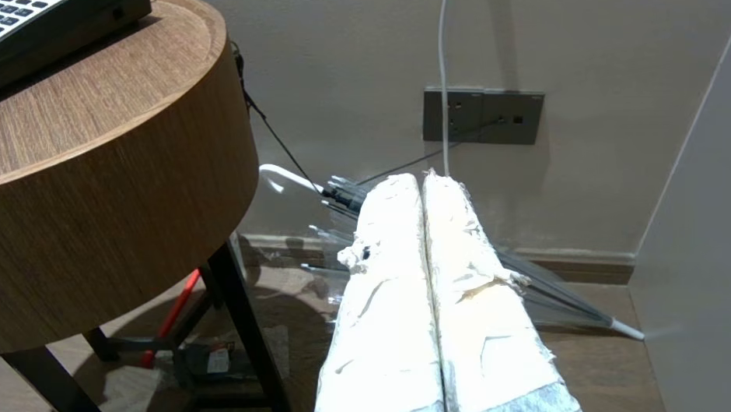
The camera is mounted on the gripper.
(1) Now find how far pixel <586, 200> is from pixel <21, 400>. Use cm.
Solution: 105.3
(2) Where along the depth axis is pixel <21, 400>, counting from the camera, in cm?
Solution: 85.7
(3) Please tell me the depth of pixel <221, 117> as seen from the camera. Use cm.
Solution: 44.9
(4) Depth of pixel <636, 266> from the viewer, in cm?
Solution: 95.4
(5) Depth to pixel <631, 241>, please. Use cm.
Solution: 95.4
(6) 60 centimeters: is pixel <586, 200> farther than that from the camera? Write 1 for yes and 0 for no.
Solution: 1
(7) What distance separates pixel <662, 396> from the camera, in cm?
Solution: 80.0
